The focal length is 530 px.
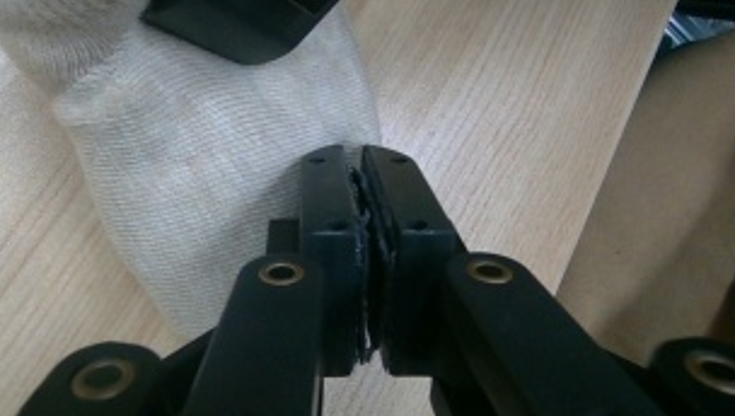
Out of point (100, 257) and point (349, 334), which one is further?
point (100, 257)

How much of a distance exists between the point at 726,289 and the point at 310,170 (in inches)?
5.88

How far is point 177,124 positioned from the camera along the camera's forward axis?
8.8 centimetres

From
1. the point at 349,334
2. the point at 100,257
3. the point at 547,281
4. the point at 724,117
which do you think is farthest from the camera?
the point at 724,117

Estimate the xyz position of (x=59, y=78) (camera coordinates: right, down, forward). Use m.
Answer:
(-0.049, -0.020, 0.078)

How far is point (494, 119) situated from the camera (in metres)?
0.139

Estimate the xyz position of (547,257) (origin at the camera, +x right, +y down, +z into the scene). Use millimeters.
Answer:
(47, 13, 143)

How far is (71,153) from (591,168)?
0.131 meters

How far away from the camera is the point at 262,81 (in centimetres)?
9.8

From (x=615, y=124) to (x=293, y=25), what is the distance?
108 millimetres

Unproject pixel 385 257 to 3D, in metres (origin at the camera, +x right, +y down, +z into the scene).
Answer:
(0.002, 0.007, 0.077)

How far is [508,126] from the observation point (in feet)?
0.464

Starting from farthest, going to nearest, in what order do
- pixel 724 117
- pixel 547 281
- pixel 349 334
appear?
pixel 724 117 > pixel 547 281 > pixel 349 334

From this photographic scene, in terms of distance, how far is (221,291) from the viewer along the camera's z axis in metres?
0.091

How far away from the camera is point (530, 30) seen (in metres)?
0.147

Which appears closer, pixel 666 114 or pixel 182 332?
pixel 182 332

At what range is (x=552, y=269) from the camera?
14.3 centimetres

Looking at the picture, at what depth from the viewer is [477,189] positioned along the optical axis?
0.444 feet

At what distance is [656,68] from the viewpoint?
19.2 centimetres

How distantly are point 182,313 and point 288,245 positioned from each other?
0.084ft

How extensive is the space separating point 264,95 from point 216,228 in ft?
0.091

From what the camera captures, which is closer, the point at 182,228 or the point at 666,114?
the point at 182,228

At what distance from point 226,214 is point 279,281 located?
2.5 cm
